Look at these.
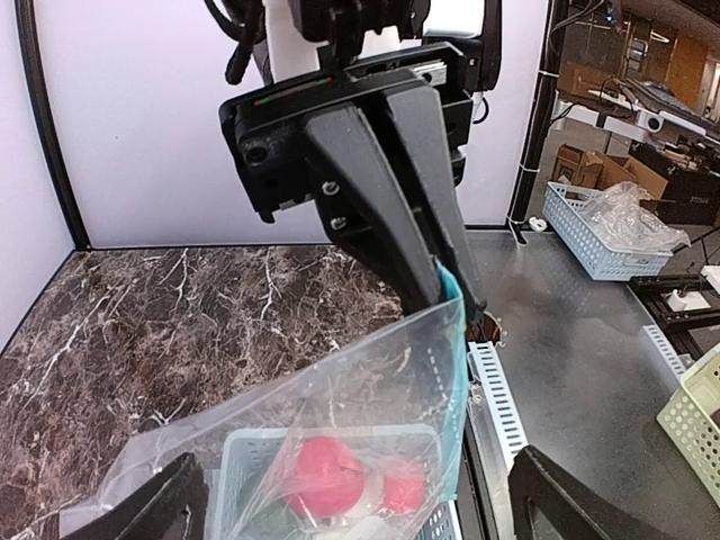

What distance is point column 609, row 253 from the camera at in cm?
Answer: 61.5 centimetres
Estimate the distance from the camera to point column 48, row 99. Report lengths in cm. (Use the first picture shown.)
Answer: 58.0 centimetres
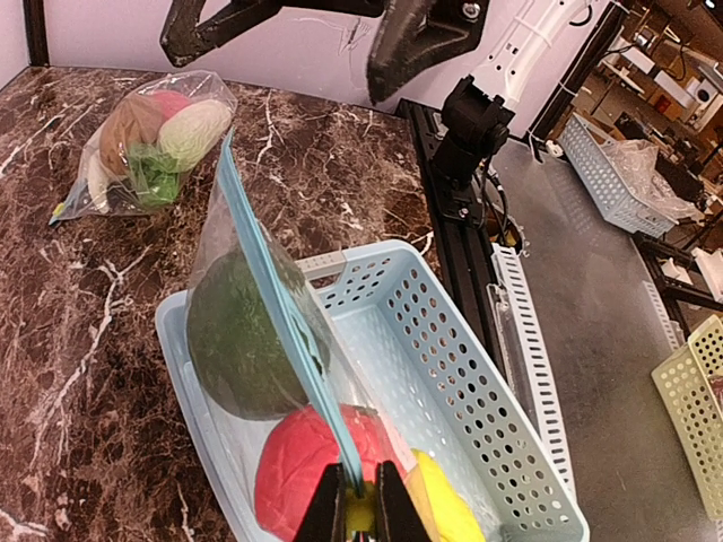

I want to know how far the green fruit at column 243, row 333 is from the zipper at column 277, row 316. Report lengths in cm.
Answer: 4.1 centimetres
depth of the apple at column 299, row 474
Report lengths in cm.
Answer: 12.2 centimetres
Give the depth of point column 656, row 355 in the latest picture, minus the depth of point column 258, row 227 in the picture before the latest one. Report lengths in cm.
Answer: -32.7 centimetres
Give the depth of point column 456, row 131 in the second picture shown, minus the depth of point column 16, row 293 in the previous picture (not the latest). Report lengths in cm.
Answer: -9.4 centimetres
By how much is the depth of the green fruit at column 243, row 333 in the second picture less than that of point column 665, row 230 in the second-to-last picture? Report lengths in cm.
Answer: 51.8 centimetres
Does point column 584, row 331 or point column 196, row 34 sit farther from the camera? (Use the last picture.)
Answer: point column 584, row 331
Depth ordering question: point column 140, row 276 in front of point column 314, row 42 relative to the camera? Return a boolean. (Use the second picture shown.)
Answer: true
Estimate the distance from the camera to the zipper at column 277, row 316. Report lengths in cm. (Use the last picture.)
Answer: 10.4 centimetres
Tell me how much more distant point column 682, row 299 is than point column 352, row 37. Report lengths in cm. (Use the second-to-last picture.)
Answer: 49.4 centimetres
